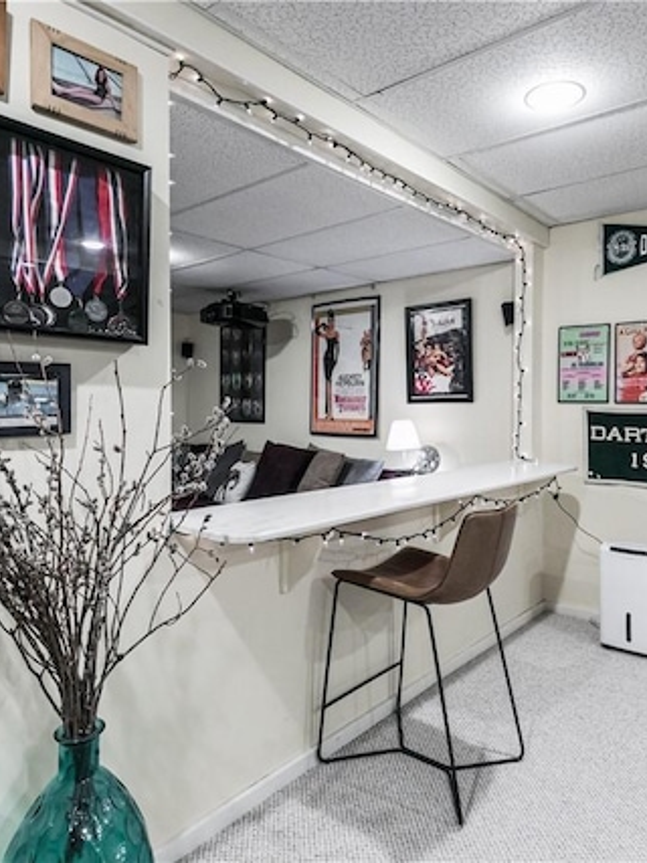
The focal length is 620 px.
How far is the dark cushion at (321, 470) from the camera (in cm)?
412.5
